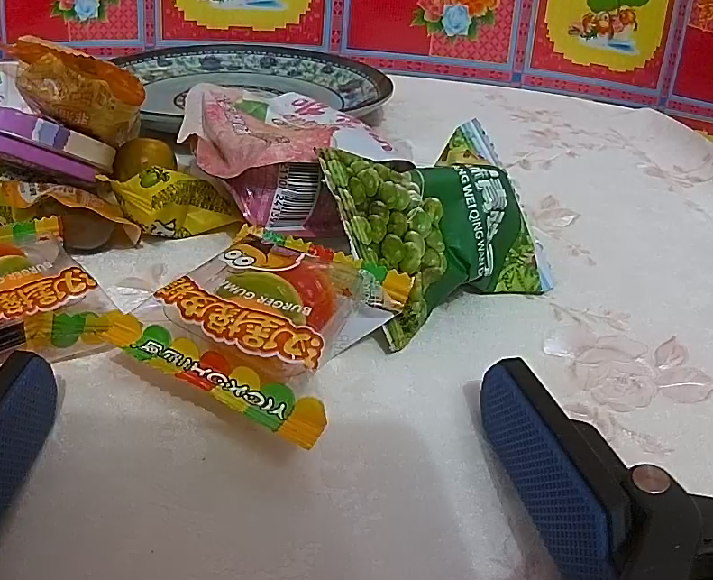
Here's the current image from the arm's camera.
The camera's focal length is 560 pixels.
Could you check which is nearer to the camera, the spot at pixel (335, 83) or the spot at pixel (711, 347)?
the spot at pixel (711, 347)
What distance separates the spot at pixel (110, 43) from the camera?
38cm
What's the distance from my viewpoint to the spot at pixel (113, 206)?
16cm
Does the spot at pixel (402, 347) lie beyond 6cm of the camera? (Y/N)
Y
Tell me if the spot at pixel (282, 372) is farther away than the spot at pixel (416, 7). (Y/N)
N
